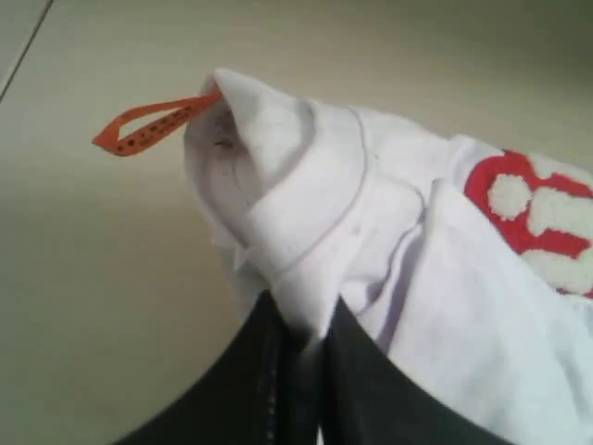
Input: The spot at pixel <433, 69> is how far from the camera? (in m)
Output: 0.340 m
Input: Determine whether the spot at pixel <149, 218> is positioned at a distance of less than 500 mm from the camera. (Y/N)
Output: Y
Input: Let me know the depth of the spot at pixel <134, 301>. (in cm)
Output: 26.0 cm
